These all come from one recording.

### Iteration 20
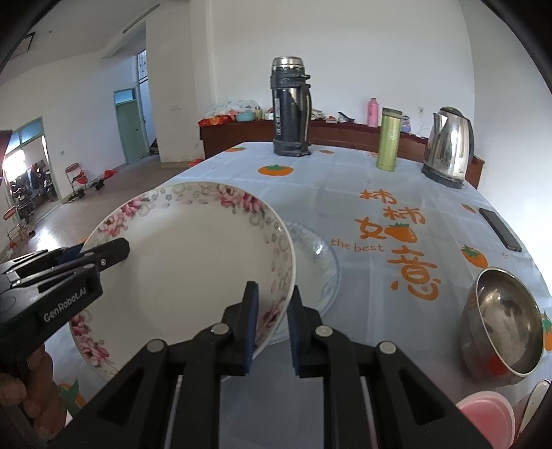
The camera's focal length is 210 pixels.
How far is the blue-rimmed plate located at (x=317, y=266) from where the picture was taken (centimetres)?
21 centimeters
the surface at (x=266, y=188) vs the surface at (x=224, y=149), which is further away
the surface at (x=224, y=149)
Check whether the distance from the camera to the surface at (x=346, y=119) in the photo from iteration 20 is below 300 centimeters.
yes

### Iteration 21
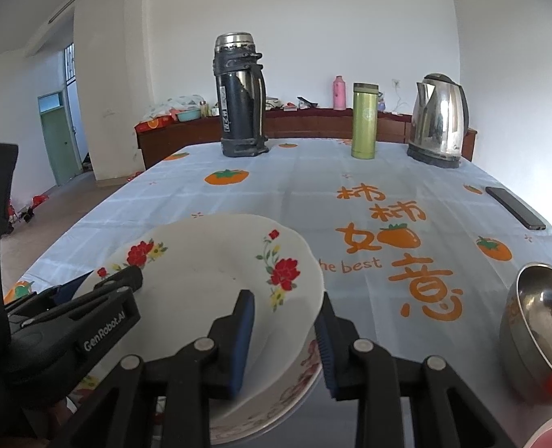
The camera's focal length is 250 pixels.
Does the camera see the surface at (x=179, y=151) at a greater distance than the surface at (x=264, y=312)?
yes
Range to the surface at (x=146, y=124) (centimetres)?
227 centimeters
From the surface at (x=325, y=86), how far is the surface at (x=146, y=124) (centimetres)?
193 centimeters
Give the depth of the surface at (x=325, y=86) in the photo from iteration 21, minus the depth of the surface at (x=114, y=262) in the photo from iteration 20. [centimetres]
209 centimeters

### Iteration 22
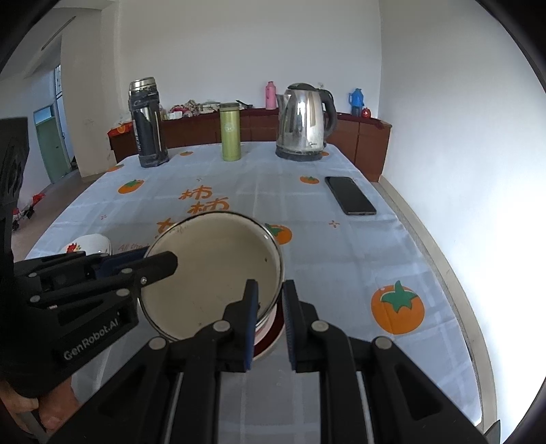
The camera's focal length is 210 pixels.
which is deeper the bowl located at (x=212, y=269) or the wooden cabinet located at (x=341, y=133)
the wooden cabinet
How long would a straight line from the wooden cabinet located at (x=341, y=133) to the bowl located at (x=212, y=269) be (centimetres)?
235 centimeters
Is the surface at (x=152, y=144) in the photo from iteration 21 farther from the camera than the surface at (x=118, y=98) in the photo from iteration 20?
no
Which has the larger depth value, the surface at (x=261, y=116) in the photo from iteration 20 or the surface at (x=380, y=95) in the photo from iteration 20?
the surface at (x=261, y=116) in the photo from iteration 20
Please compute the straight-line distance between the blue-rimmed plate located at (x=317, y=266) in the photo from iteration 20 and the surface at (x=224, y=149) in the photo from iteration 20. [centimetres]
269 centimeters
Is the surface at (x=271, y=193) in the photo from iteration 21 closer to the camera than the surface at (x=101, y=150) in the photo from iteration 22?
yes
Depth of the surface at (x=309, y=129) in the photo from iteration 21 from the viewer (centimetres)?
214 centimeters
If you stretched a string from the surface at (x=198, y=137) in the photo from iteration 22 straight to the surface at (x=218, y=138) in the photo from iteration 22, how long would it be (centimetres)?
24 centimeters
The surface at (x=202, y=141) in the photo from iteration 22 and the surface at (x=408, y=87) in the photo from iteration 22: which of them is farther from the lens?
the surface at (x=202, y=141) in the photo from iteration 22
